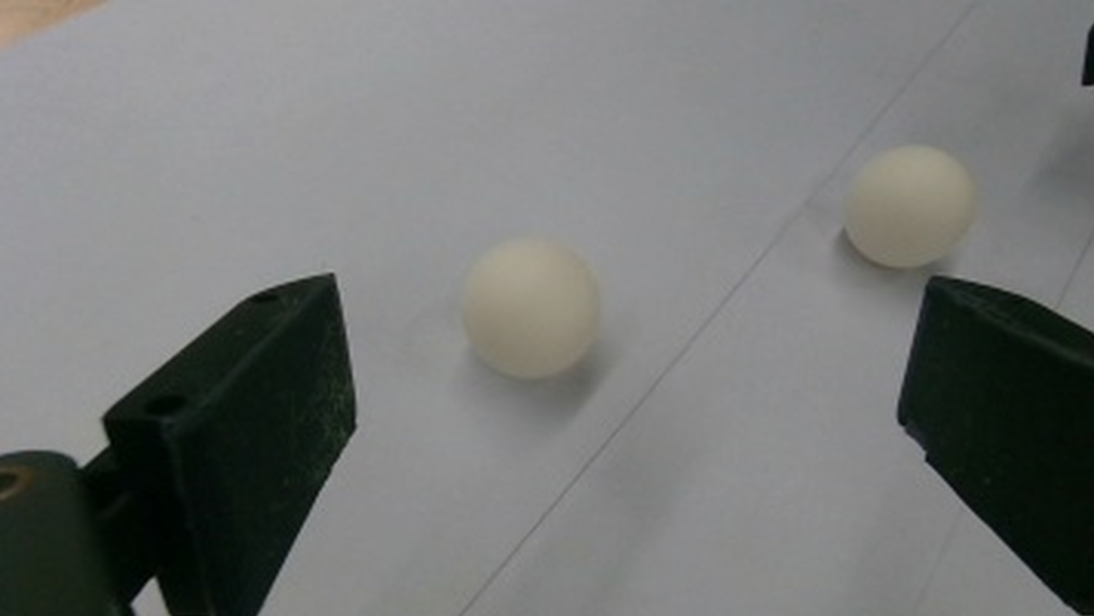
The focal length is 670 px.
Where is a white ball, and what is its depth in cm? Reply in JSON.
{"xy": [911, 206], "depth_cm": 20.7}
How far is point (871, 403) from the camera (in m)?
0.205
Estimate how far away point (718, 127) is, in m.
0.272
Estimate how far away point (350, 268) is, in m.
0.222
